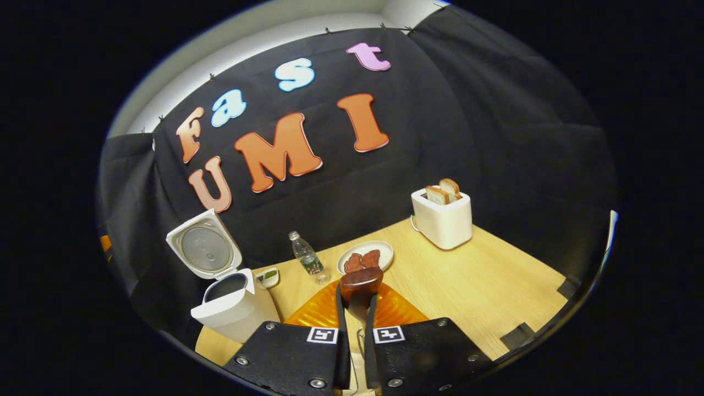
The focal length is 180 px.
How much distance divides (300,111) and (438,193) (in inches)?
26.70

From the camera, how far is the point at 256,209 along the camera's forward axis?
2.544 ft

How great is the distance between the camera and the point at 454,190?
0.437 m

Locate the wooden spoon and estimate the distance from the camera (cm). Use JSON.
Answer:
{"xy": [360, 285], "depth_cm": 9.4}

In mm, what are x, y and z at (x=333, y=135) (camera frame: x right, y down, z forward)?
(-87, -328, 717)

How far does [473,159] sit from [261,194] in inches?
43.27

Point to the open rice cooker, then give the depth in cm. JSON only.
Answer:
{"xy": [234, 311], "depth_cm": 24.3}

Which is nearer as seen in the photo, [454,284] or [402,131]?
[454,284]

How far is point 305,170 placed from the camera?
74.6 cm

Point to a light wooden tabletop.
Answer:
(495, 285)

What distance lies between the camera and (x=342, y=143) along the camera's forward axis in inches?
28.74

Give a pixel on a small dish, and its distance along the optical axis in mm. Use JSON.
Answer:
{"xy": [268, 276], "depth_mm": 649}

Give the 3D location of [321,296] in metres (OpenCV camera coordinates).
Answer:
(-0.021, 0.069, 0.099)

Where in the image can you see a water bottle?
(308, 261)

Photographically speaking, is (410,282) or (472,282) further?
(410,282)

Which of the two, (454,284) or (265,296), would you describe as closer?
(454,284)

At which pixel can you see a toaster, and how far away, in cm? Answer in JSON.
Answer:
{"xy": [443, 220], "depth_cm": 43.0}

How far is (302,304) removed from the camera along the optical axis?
0.449 metres

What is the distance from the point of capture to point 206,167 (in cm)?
68.7

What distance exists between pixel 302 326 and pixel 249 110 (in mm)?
941

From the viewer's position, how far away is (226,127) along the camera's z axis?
0.648m

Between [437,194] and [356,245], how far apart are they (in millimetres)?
366

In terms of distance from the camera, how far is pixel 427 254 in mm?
493
